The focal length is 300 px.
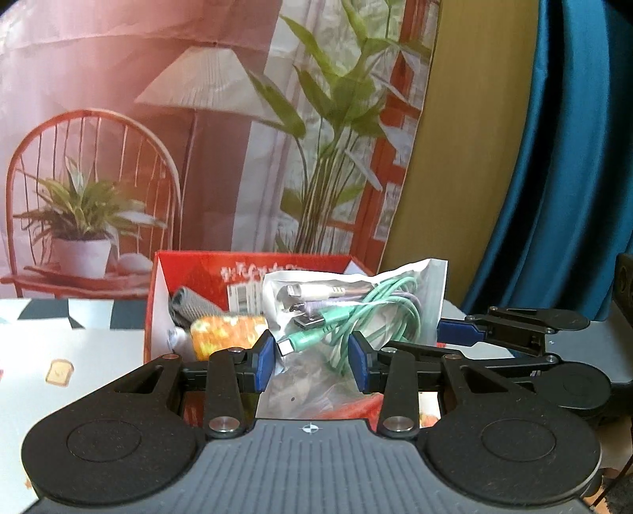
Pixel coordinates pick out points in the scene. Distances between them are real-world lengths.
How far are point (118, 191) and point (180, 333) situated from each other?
12.80 inches

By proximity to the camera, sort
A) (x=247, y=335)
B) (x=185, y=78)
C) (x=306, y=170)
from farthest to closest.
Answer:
1. (x=306, y=170)
2. (x=185, y=78)
3. (x=247, y=335)

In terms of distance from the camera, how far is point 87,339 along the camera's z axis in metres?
0.32

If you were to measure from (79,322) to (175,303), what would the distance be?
0.610 ft

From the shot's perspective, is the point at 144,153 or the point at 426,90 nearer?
the point at 144,153

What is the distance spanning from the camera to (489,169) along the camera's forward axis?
0.62 meters

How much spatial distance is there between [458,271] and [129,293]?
2.628 ft

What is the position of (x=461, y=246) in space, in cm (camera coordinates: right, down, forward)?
(38.9, -4.1, 70.6)

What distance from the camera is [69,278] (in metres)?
0.45

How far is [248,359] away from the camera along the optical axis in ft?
0.33

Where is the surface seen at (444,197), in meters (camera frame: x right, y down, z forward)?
(0.319, -0.159, 0.661)

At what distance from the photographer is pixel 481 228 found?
68.3 cm

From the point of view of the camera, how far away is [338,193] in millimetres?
627

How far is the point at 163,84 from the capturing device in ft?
1.27

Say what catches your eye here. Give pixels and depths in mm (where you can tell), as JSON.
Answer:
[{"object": "blue curtain", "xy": [574, 178]}, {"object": "red strawberry-print box", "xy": [158, 301]}, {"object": "orange patterned soft roll", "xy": [222, 336], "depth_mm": 297}]

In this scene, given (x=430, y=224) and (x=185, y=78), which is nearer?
(x=185, y=78)

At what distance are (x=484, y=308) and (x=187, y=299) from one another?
2.445 feet

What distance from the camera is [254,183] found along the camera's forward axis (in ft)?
1.79
